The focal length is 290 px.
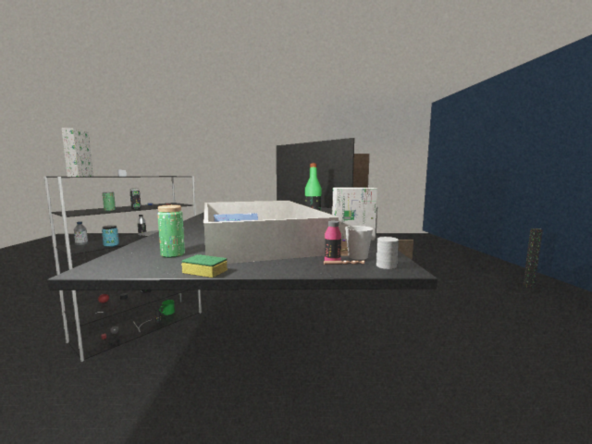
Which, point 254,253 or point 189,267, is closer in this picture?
point 189,267

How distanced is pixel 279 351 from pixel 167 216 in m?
1.385

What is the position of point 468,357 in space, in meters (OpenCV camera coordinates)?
(1.091, 0.857, 1.853)

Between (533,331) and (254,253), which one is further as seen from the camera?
(533,331)

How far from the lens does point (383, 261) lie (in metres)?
0.790

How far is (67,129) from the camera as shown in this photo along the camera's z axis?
1665mm

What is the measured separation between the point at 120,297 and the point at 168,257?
1.612 metres

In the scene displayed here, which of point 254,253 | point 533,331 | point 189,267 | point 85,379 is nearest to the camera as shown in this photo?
point 189,267

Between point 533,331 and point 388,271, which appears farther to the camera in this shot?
point 533,331

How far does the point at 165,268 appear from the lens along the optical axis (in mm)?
789

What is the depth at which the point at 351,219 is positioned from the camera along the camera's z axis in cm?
111.3

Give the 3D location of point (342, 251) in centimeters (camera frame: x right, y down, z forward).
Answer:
(15.5, 9.7, 97.2)

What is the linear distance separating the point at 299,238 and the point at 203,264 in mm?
293

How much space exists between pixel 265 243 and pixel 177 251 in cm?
27.4

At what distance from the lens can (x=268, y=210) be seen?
144.6 cm

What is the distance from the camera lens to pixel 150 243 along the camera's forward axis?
107.0 centimetres

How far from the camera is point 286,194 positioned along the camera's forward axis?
177.0 centimetres

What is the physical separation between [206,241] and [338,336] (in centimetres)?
159.2

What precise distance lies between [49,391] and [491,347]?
2.650 m

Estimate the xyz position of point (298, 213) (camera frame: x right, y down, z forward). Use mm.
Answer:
(10, -38, 1282)

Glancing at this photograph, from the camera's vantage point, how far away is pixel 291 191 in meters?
1.733

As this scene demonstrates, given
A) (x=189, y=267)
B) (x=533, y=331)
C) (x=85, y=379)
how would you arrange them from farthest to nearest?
(x=533, y=331)
(x=85, y=379)
(x=189, y=267)

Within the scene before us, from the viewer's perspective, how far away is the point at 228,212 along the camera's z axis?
1.391 meters
